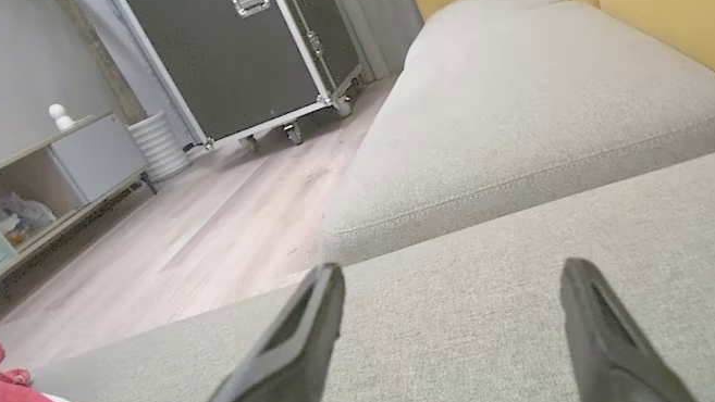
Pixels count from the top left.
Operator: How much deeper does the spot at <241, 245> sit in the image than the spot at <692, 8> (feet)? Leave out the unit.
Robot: 3.7
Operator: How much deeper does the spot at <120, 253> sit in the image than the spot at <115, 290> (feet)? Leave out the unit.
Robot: 1.3
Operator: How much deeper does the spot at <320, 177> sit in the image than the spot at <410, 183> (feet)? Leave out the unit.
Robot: 4.8
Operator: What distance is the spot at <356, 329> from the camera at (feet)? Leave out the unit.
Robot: 1.2
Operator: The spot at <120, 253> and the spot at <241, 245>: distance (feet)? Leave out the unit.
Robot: 2.5
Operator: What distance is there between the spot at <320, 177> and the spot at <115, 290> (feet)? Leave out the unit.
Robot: 2.6
